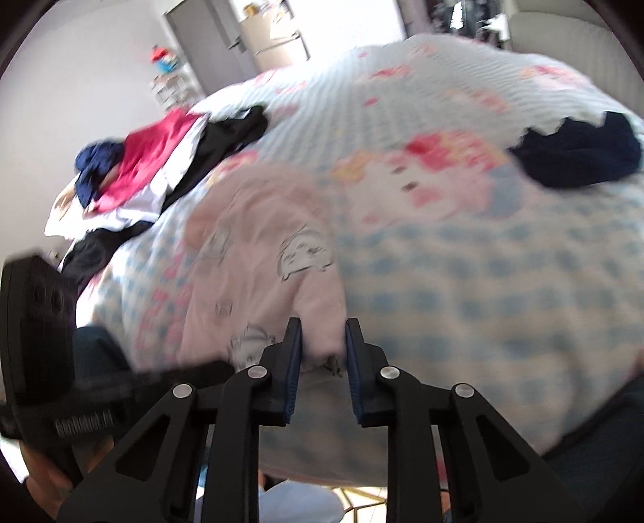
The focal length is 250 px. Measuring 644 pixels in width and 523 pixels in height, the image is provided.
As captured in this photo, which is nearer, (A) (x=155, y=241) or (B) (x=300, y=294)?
(B) (x=300, y=294)

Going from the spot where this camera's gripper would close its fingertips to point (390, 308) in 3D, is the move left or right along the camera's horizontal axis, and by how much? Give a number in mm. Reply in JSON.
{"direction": "right", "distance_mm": 44}

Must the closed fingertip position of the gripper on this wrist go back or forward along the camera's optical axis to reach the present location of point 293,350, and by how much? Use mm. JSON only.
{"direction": "back", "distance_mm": 34}

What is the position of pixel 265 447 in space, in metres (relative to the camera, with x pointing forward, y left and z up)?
(0.138, 0.039, -0.134)

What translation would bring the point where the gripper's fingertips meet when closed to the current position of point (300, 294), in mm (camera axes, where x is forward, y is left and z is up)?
(3, 11, 19)

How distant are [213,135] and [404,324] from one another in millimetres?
487

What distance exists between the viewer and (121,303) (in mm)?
239

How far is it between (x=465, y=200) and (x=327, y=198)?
0.444ft

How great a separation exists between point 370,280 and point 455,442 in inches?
5.01

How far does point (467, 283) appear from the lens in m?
0.139

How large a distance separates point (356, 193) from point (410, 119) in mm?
218

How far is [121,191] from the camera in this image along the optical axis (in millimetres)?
328

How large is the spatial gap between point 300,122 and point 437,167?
0.339 metres

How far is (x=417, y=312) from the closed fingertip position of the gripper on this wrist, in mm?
61

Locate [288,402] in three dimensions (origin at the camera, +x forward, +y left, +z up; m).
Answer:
(0.070, 0.010, -0.045)

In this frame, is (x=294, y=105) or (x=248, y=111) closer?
(x=248, y=111)

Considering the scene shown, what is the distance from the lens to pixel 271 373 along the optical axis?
80 mm

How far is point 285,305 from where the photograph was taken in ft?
0.436

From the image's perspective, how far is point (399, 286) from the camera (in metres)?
0.158

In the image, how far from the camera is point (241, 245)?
0.169 m

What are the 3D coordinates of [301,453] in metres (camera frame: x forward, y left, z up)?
(0.129, 0.012, -0.128)

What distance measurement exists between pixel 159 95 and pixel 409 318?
2892mm

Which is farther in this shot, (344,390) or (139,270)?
(139,270)

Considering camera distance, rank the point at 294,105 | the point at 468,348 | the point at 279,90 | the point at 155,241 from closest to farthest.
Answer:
the point at 468,348 < the point at 155,241 < the point at 294,105 < the point at 279,90

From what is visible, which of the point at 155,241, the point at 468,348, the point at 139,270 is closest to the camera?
the point at 468,348

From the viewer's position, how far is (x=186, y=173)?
41.0 cm

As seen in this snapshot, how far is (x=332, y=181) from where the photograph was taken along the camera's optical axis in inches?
10.42
